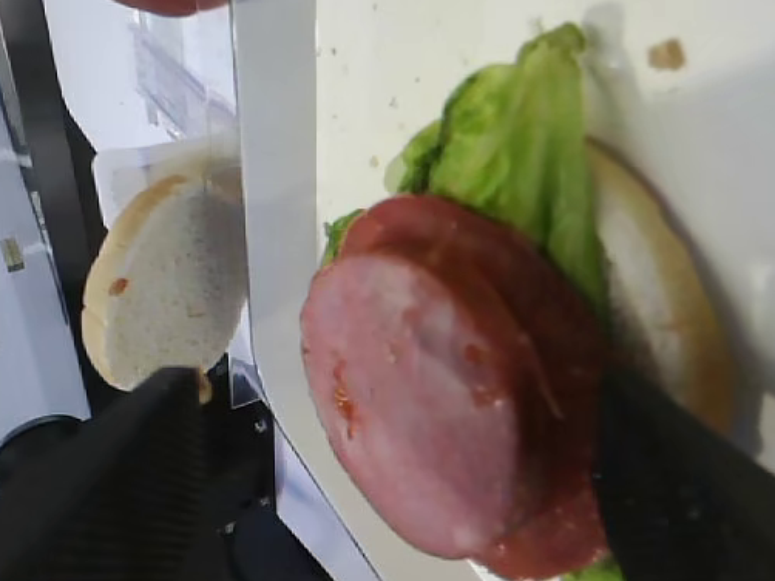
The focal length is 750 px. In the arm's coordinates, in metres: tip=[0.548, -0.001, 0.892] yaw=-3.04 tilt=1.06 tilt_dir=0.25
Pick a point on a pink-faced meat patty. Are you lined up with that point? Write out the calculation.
Pink-faced meat patty: at (419, 411)
Going straight down, the gripper lands at: (476, 395)
Error right in the image ≈ -0.011 m
Error up in the image ≈ -0.012 m
Image right, in the arm's axes = (cos(yaw), sin(yaw)) = (cos(-3.04), sin(-3.04)) = (-0.995, -0.101)
Image up, in the arm's axes = (-sin(yaw), cos(yaw)) = (0.101, -0.995)
Move = error right × image right + error up × image up = -0.011 × (-0.995, -0.101) + (-0.012) × (0.101, -0.995) = (0.010, 0.013) m
New position = tip + move = (0.548, -0.001) + (0.010, 0.013) = (0.558, 0.012) m
Distance to move = √(0.010² + 0.013²) = 0.016 m
Lined up (within 0.02 m)? 0.016 < 0.02, so yes
